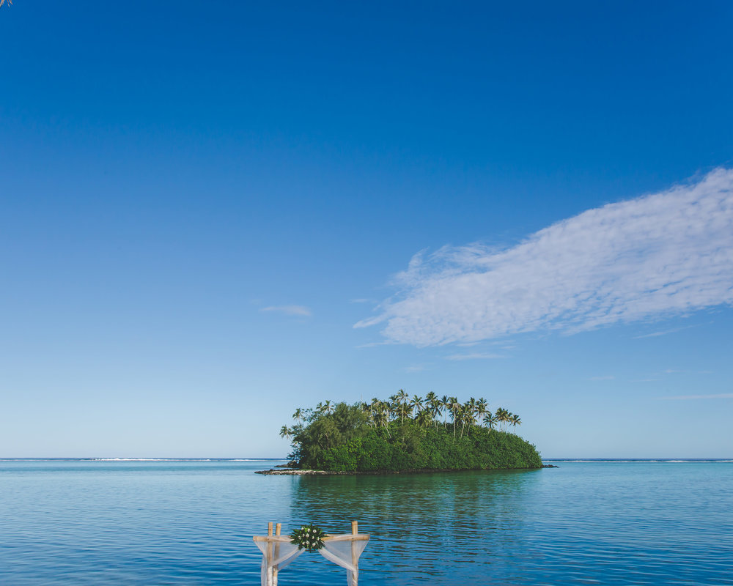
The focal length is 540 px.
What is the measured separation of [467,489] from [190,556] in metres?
50.5

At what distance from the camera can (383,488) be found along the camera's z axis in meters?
75.7

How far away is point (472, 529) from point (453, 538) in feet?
13.8

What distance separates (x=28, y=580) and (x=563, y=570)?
902 inches

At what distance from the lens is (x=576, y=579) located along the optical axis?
22562 mm

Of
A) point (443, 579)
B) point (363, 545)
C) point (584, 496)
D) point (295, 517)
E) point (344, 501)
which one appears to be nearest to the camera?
point (363, 545)

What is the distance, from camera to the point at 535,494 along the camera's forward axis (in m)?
66.2

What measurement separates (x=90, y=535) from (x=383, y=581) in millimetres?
23272

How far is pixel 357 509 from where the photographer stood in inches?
1873

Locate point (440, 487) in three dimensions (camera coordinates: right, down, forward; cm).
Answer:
(1038, 2742, 7644)

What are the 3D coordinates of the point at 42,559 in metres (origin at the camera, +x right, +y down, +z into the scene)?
(-16.01, 13.22, 26.84)

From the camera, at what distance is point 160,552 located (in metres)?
29.0

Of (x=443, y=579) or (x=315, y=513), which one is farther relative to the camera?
(x=315, y=513)

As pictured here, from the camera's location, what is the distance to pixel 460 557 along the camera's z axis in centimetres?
2661

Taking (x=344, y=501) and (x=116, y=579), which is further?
(x=344, y=501)

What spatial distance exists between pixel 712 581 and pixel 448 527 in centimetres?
1680

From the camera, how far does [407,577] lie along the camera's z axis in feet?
74.6

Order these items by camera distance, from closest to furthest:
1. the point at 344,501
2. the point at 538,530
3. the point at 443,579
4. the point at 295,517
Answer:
1. the point at 443,579
2. the point at 538,530
3. the point at 295,517
4. the point at 344,501

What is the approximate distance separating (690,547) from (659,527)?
27.1ft

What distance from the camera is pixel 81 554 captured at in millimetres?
28516

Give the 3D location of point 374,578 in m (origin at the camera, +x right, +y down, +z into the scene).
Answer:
(0.32, 11.93, 22.67)

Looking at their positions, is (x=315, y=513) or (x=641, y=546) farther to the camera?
(x=315, y=513)

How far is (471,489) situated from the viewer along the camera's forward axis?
71.7 meters
